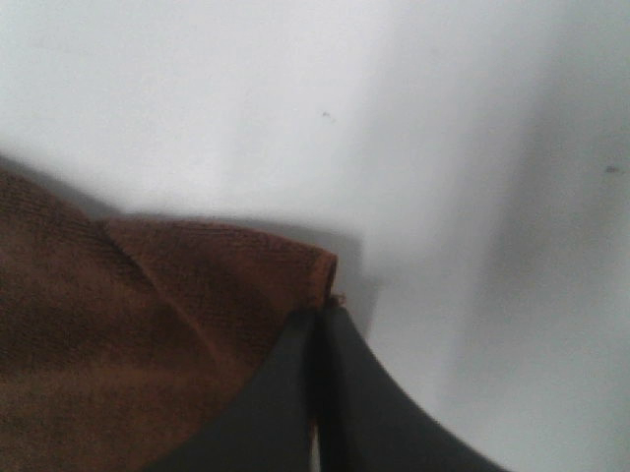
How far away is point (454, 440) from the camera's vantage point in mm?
68

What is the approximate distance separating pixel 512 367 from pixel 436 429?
91mm

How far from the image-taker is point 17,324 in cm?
14.6

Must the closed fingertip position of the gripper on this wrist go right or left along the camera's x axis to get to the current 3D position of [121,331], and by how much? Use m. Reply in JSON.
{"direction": "left", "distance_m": 0.058}

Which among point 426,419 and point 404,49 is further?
point 404,49

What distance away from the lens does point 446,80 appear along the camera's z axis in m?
0.143

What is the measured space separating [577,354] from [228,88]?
0.130 meters

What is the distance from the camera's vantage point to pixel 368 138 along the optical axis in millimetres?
146

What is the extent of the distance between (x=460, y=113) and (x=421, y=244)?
0.131 feet

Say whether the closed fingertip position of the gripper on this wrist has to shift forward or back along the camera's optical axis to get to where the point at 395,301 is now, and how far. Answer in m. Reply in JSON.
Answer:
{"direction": "forward", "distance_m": 0.030}

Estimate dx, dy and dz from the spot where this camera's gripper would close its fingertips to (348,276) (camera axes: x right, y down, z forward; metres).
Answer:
(0.010, -0.014, 0.030)

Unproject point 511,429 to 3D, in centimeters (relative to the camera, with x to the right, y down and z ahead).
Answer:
(6.0, 6.4, 15.2)

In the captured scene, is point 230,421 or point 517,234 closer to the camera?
point 230,421

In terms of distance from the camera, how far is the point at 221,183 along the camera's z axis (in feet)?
0.491

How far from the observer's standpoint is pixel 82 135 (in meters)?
0.151

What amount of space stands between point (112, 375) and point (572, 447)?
0.461ft

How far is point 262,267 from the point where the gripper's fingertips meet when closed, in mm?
32

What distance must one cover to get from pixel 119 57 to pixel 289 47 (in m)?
0.051

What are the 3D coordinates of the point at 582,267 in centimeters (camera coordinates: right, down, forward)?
(7.8, 1.4, 14.6)

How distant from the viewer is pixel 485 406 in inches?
5.96

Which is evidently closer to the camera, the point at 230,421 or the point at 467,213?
the point at 230,421

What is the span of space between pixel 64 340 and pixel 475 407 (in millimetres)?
125

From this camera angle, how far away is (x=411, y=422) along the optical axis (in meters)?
0.072

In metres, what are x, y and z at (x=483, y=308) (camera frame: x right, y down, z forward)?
(0.051, 0.027, 0.149)

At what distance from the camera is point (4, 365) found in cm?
14.6
